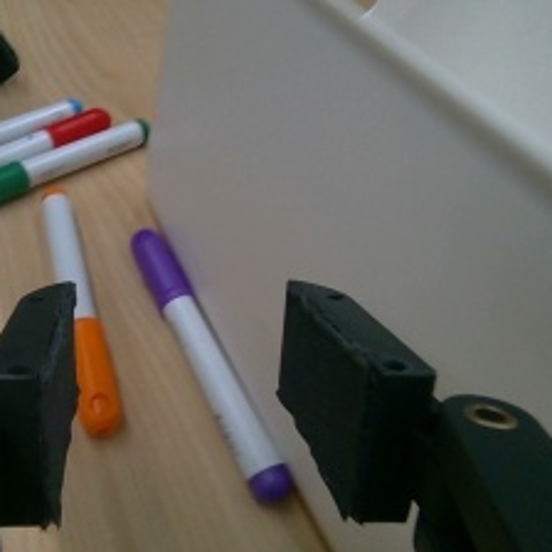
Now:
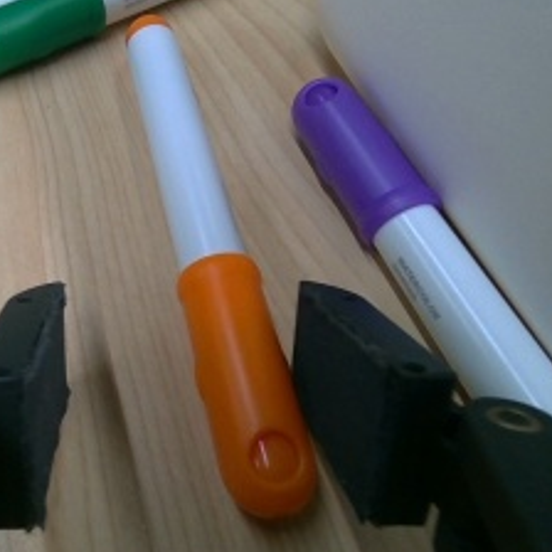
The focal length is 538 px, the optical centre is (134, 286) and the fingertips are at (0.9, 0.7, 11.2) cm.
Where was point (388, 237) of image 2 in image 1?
[169, 310]
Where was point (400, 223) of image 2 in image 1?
[175, 303]
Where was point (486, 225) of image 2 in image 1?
[215, 305]
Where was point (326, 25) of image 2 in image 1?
[152, 194]
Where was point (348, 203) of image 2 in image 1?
[154, 293]
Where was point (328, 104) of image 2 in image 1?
[147, 241]
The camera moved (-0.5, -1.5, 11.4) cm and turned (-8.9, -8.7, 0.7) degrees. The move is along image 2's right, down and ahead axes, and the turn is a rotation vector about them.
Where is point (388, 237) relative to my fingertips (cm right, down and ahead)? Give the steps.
Same point in image 1: (169, 310)
Lens distortion: small
With the camera's turn undone = (169, 310) rotated by (8.9, 8.7, -0.7) degrees = (253, 225)
Parallax in x = 253 - 388 = -135 px
Pixels from centre = 253 - 134 = 119 px
Depth = (focal length × move right - pixels from centre × move ahead) / parallax = (538 × (-0.5) - 119 × 11.4) / (-135) = (-269 - 1356.6) / (-135) = -1625.6 / (-135) = 12.0 cm
Right of the camera = (x - centre x) × depth / focal length = (388 - 134) × 12.0 / 538 = 5.7 cm
Down from the camera = (y - centre y) × depth / focal length = (237 - 286) × 12.0 / 538 = -1.1 cm
From the fingertips = (right, down, depth) - fingertips = (5.7, -1.1, 12.0) - (0.9, 0.7, 11.2) = (4.8, -1.8, 0.8) cm
Between the fingers? maybe
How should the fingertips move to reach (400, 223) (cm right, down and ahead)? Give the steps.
Same point in image 1: (175, 303)
Lens distortion: small
With the camera's turn undone = (175, 303) rotated by (8.9, 8.7, -0.7) degrees = (259, 217)
Parallax in x = 259 - 400 = -141 px
Pixels from centre = 259 - 134 = 125 px
Depth = (focal length × move right - pixels from centre × move ahead) / parallax = (538 × (-0.5) - 125 × 11.4) / (-141) = (-269 - 1425) / (-141) = -1694 / (-141) = 12.0 cm
Right of the camera = (x - centre x) × depth / focal length = (400 - 134) × 12.0 / 538 = 5.9 cm
Down from the camera = (y - centre y) × depth / focal length = (223 - 286) × 12.0 / 538 = -1.4 cm
From the fingertips = (right, down, depth) - fingertips = (5.9, -1.4, 12.0) - (0.9, 0.7, 11.2) = (5.0, -2.1, 0.8) cm
Between the fingers? no
